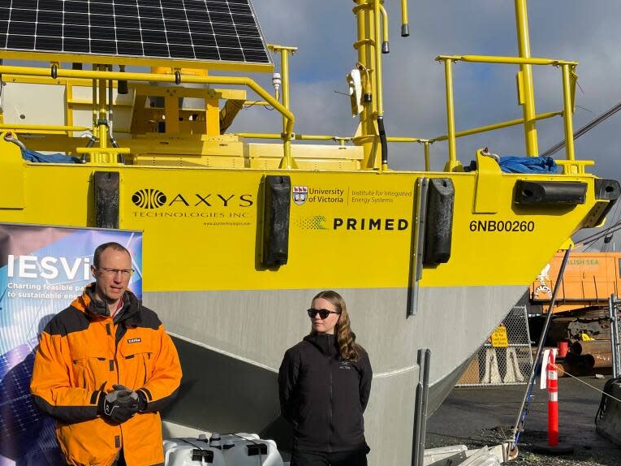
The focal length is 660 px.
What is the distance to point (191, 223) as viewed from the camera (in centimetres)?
413

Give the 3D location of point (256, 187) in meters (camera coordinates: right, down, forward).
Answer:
(-0.35, -0.29, 4.24)

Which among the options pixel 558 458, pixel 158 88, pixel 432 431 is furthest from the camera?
pixel 432 431

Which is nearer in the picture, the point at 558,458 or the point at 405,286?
the point at 405,286

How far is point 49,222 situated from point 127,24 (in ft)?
5.43

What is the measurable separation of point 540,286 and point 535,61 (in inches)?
617

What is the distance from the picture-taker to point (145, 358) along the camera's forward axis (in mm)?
2942

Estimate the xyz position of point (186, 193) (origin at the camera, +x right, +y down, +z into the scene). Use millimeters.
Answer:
(-777, -246, 4103)

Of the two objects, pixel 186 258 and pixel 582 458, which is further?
pixel 582 458

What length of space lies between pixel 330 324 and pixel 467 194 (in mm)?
1726

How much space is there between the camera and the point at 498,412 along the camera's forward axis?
10219 mm

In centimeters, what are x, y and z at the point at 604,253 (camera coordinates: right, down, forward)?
(933, 68, 2223)

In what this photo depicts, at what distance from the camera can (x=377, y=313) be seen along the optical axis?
4.64 metres

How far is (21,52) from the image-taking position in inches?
157

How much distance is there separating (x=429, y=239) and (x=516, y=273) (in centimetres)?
83

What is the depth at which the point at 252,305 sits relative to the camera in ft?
14.2

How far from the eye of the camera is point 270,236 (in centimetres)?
422

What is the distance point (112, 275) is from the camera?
2.89m

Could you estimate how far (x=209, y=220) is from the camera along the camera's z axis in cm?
417

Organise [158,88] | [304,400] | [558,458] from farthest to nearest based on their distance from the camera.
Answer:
[558,458], [158,88], [304,400]

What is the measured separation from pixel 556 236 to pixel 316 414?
260 cm

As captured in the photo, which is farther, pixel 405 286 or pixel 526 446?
pixel 526 446

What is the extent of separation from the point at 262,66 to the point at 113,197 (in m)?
1.38
